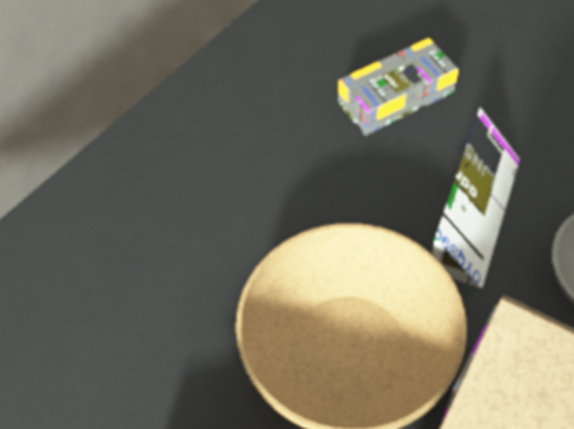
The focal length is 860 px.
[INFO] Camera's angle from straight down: 33 deg
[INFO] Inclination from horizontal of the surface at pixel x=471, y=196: 49 deg
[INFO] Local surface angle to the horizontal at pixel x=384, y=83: 0 deg
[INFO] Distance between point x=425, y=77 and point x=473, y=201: 125 mm
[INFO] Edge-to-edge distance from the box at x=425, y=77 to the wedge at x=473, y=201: 53 mm
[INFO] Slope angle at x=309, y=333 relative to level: 0 deg
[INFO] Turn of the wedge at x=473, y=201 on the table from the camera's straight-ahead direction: 24 deg
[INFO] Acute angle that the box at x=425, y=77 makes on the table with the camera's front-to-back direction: 61 deg
